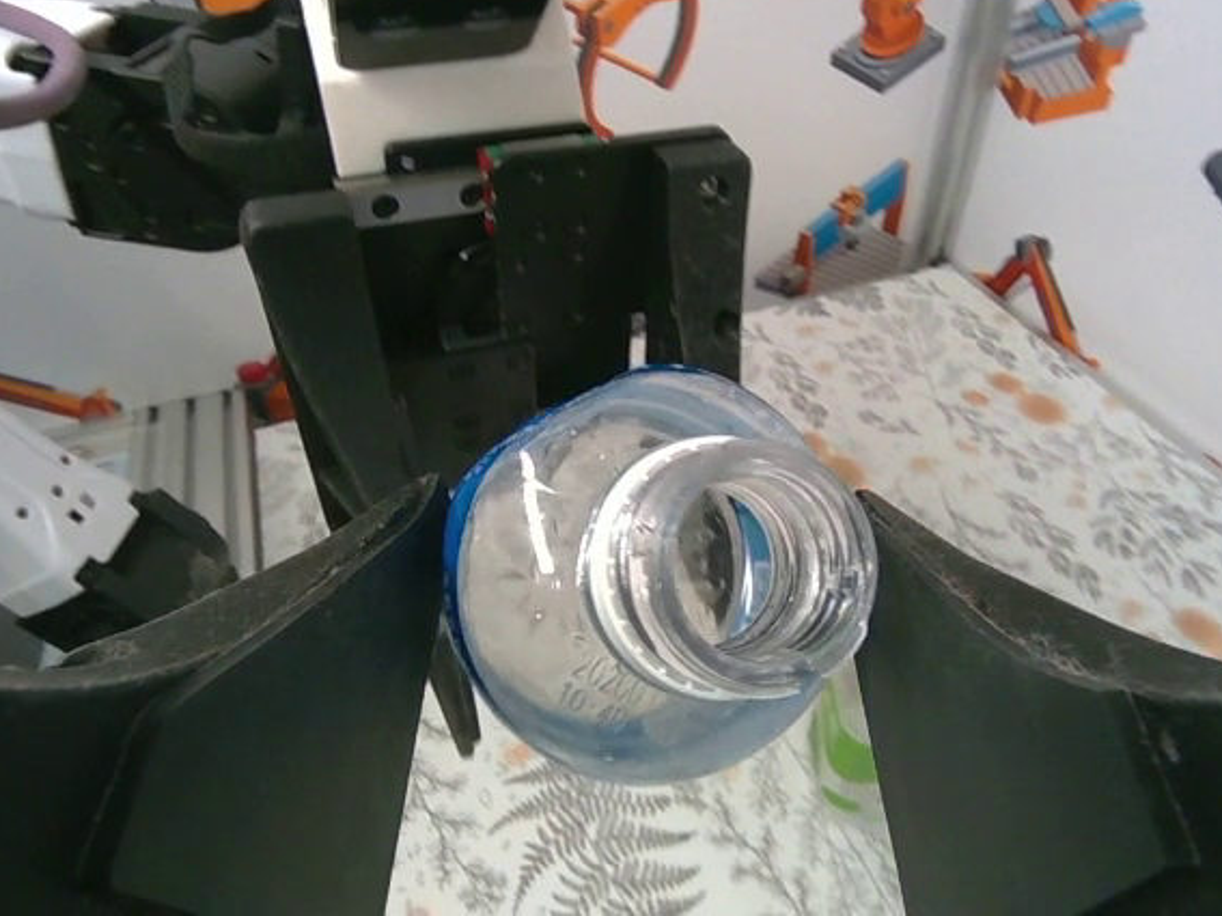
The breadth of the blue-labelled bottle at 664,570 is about 0.055 m.
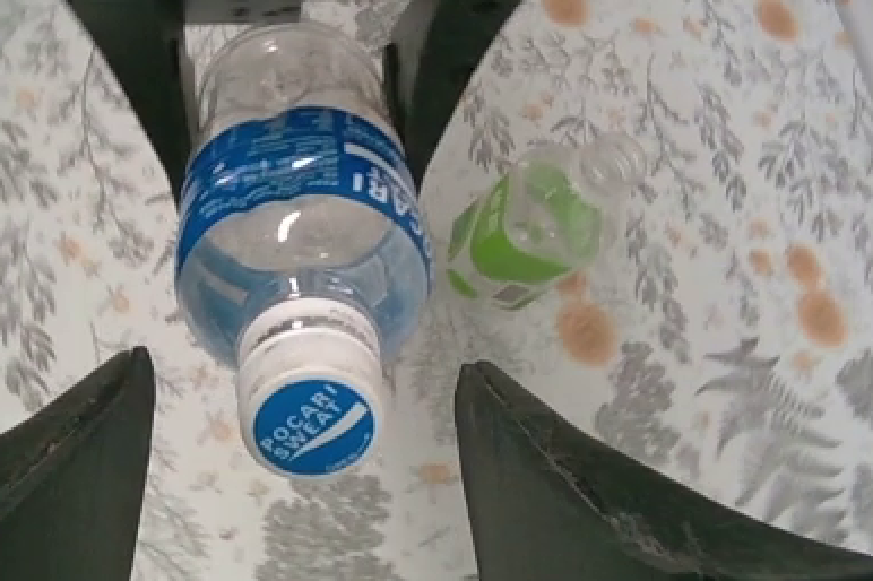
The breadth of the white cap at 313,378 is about 0.029 m.
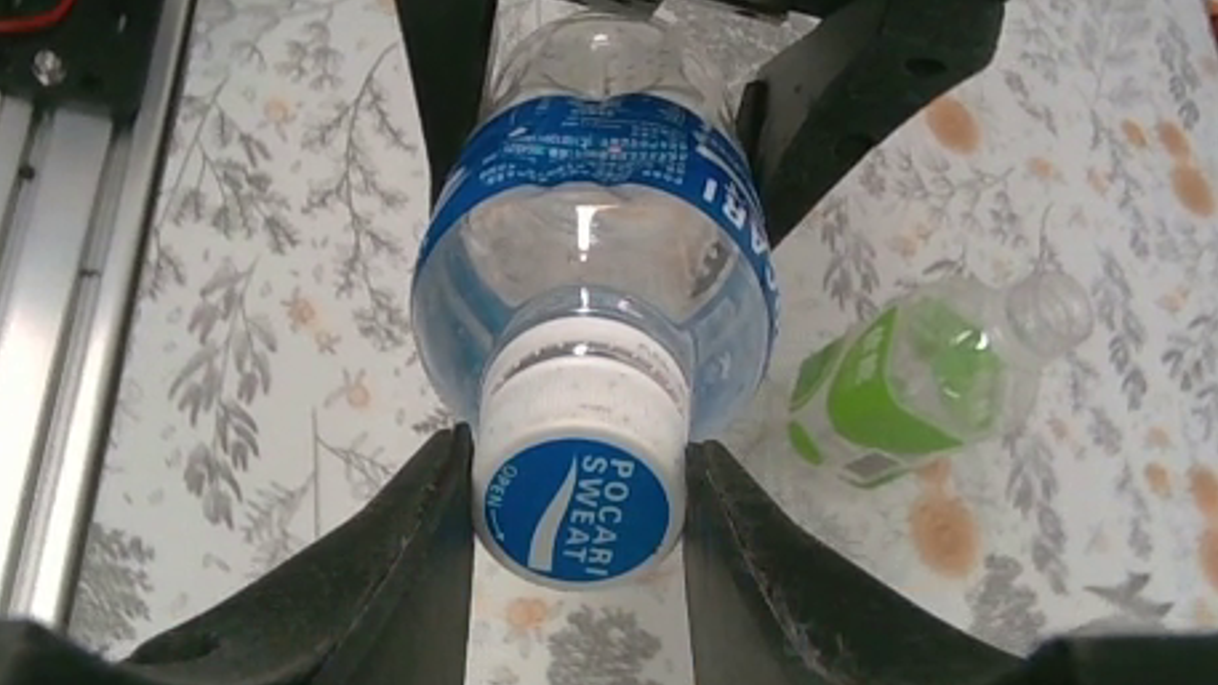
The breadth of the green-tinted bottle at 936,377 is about 0.064 m.
